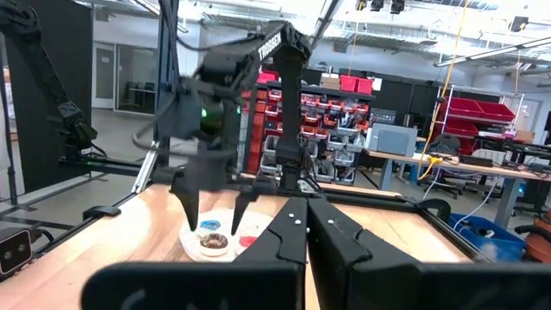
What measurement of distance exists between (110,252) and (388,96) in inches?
183.16

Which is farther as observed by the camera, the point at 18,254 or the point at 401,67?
the point at 401,67

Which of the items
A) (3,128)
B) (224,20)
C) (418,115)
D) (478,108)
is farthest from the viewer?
(224,20)

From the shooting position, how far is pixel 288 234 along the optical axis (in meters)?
0.071

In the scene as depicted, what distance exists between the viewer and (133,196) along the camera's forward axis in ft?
2.098

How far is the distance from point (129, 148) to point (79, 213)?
42.27 inches

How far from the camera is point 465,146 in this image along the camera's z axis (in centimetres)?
347.8

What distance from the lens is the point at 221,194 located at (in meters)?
0.725

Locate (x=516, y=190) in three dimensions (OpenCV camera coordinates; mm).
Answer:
(2266, 335, 2585)

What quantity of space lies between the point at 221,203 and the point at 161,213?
137 millimetres

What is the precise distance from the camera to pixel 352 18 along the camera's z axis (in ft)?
14.798

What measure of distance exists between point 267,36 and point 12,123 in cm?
260.2

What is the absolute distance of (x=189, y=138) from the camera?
0.343 metres

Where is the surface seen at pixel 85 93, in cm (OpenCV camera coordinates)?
(-187.3, -60.8, 276.4)

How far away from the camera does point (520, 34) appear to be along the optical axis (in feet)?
14.180

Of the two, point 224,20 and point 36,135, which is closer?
point 36,135

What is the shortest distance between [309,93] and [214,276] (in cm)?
247.4

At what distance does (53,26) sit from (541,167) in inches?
183.12

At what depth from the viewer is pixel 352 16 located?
4508mm

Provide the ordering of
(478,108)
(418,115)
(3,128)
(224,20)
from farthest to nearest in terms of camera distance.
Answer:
1. (224,20)
2. (418,115)
3. (478,108)
4. (3,128)

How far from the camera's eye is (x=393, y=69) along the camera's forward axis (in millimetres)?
4793

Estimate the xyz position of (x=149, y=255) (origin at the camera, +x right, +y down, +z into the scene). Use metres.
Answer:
(-0.192, 0.154, 0.427)

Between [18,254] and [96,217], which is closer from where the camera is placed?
[18,254]
